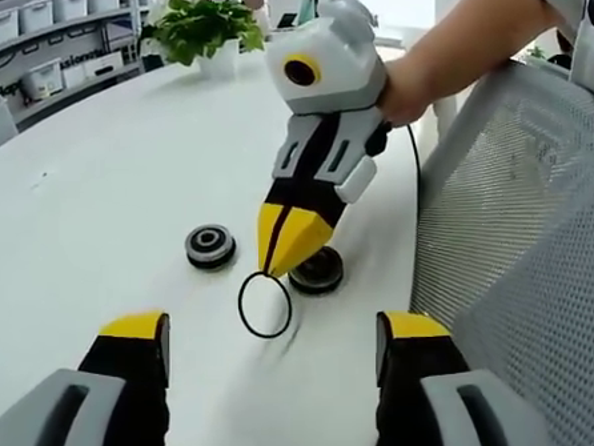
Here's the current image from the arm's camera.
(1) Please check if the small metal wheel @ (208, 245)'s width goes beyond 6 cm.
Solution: no
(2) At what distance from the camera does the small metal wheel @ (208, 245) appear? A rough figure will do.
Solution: 22 cm
